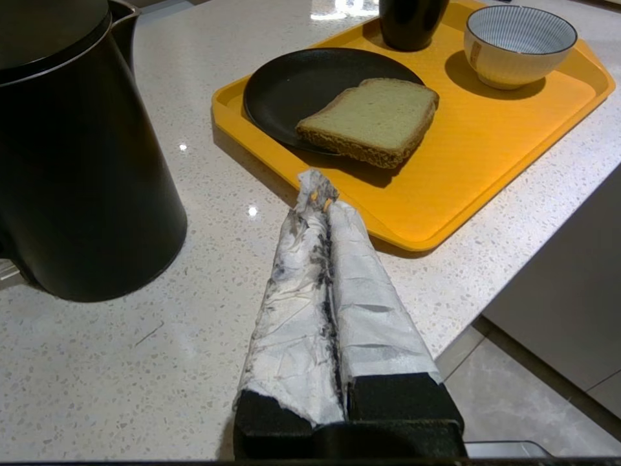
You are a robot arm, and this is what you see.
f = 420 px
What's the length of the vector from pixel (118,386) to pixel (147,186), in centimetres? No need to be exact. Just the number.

14

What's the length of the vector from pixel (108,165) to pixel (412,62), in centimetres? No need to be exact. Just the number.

45

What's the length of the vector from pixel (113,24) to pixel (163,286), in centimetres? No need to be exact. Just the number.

20

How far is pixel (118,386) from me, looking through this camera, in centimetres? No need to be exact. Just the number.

29

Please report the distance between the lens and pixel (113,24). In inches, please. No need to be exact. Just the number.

9

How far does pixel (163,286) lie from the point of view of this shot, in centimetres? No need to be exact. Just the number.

34

